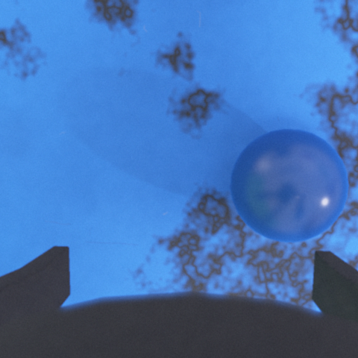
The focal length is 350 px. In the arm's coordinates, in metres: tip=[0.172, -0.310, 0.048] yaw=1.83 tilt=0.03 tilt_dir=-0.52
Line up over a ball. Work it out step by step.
Ball: pixel (288, 185)
Going straight down, the gripper lands at: (194, 224)
Offset right in the image ≈ 0.040 m
Offset up in the image ≈ 0.035 m
Image right, in the arm's axes = (cos(yaw), sin(yaw)) = (cos(1.83), sin(1.83)) = (-0.256, 0.967)
Image up, in the arm's axes = (-sin(yaw), cos(yaw)) = (-0.967, -0.256)
Move = offset right × image right + offset up × image up = 0.040 × (-0.256, 0.967) + 0.035 × (-0.967, -0.256) = (-0.044, 0.030) m
New position = tip + move = (0.172, -0.310) + (-0.044, 0.030) = (0.128, -0.280) m
Length of the move = √((-0.044)² + 0.030²) = 0.053 m
Lined up to begin with (within 0.02 m)? 0.053 ≥ 0.02, so no
